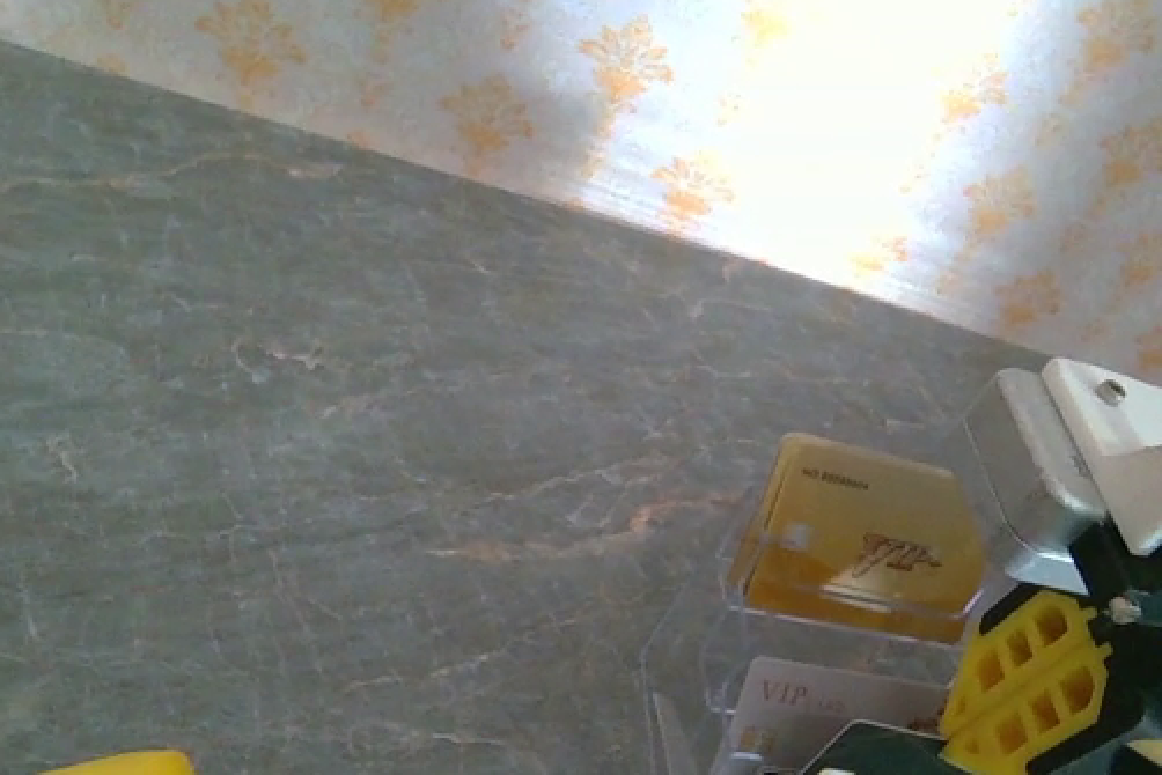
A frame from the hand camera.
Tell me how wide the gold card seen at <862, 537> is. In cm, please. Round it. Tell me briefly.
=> The gold card seen at <862, 537>: about 6 centimeters.
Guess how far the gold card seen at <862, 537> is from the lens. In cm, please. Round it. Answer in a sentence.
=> The gold card seen at <862, 537> sits about 30 centimeters away.
